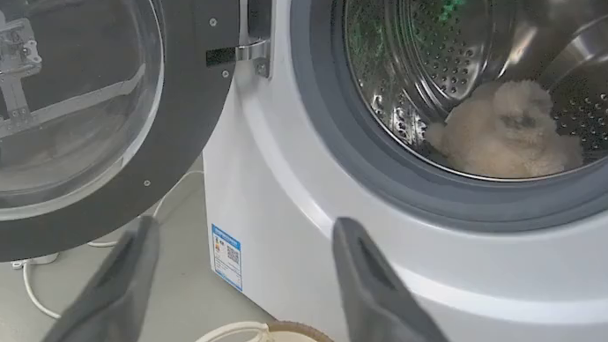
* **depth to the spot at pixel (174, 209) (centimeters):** 95.4
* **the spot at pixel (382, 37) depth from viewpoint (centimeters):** 76.7
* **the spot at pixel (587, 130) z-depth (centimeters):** 64.8
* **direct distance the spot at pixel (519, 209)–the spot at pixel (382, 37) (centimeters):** 45.7
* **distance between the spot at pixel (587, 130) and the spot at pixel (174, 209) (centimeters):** 75.4
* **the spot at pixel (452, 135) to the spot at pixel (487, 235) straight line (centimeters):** 26.5
